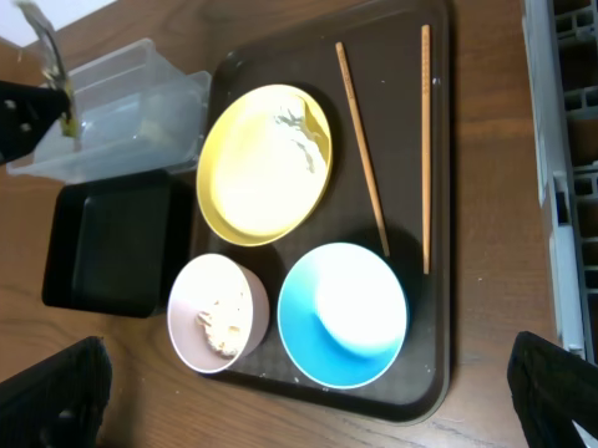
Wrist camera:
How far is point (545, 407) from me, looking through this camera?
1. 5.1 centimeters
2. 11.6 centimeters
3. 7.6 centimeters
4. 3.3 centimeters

3

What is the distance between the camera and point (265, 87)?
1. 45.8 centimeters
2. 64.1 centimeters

1

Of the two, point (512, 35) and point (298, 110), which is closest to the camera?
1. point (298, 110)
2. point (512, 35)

2

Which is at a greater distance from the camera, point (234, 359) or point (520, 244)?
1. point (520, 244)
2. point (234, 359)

2

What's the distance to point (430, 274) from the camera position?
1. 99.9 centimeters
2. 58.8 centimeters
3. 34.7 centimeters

3

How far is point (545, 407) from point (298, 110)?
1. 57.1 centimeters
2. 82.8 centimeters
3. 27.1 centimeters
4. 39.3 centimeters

4

